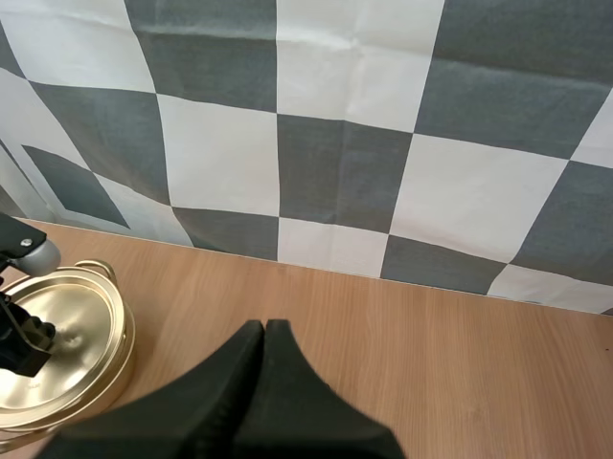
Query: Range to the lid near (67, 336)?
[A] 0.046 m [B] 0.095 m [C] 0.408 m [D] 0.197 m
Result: C
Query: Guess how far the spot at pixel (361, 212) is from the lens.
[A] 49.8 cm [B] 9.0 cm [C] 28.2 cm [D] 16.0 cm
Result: A
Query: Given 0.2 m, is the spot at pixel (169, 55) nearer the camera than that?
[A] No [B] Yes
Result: A
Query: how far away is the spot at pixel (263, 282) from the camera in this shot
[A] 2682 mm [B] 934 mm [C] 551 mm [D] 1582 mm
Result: C
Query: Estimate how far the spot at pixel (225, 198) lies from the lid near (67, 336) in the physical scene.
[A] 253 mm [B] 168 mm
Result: A
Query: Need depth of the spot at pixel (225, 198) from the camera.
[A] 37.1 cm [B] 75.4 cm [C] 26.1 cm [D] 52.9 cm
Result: D
